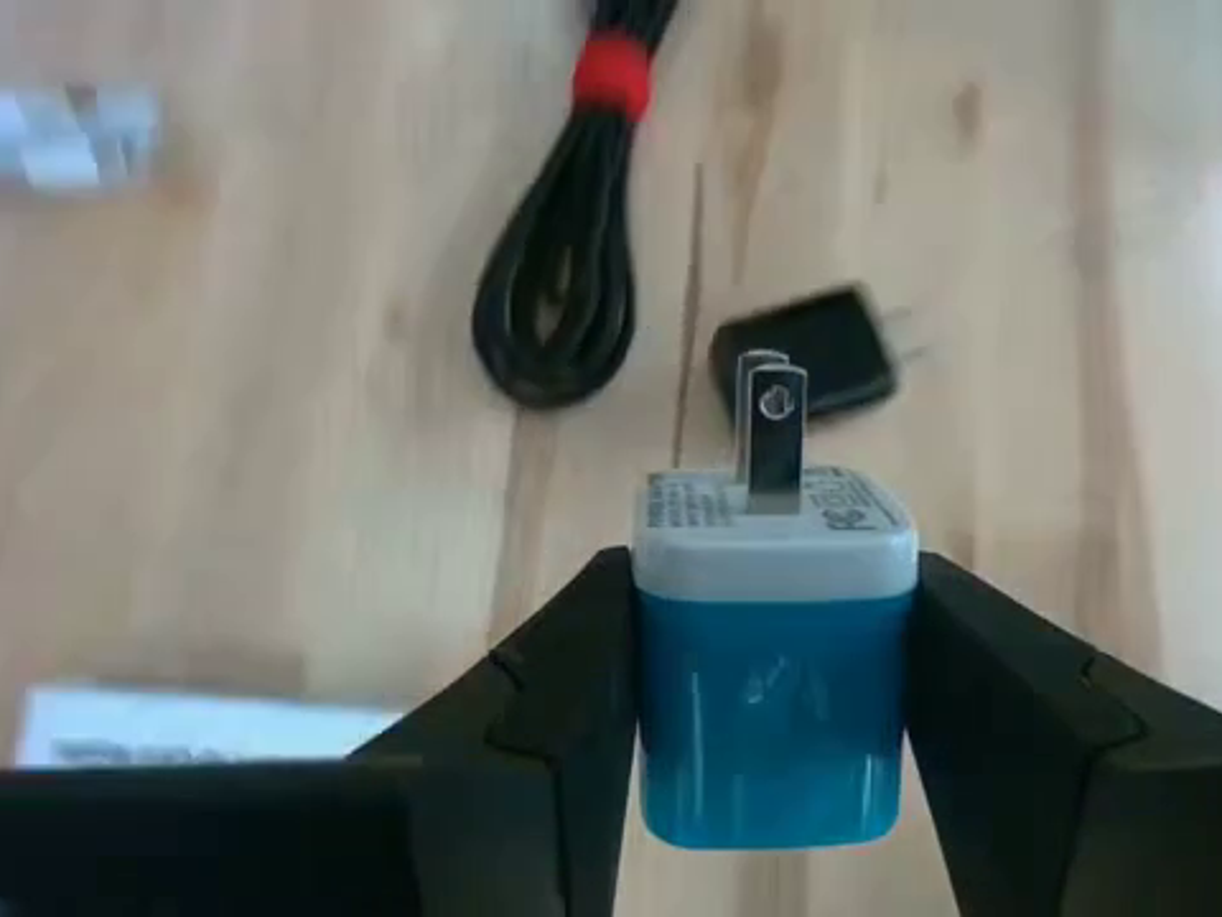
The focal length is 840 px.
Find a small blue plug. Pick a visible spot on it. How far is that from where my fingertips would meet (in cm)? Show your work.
Where the fingertips would meet: at (784, 601), depth ≈ 10.9 cm
Small blue plug: at (775, 689), depth ≈ 8.8 cm
Ahead = object depth - fingertip depth = 8.8 - 10.9 = -2.1 cm
Right of the fingertips ≈ -0.3 cm
Down from the fingertips ≈ 0.6 cm
Straight-line distance = √(ahead² + right² + down²) = √((-2.1)² + (-0.3)² + 0.6²) = 2.2 cm
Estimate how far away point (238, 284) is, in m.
0.217
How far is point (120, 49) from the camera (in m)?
0.225
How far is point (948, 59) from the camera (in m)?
0.256
